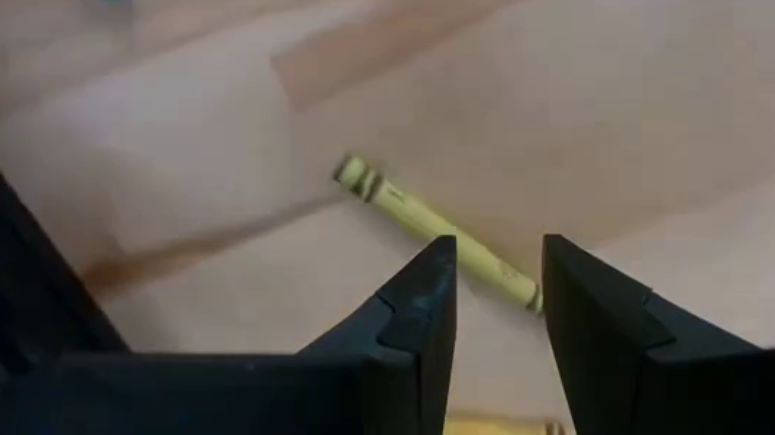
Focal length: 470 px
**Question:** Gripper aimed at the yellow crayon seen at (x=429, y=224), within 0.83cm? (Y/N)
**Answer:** N

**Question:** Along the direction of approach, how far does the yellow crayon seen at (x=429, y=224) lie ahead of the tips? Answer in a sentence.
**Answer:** Moving straight along its axis, the tool tip reaches the level of the yellow crayon seen at (x=429, y=224) after 2.4cm.

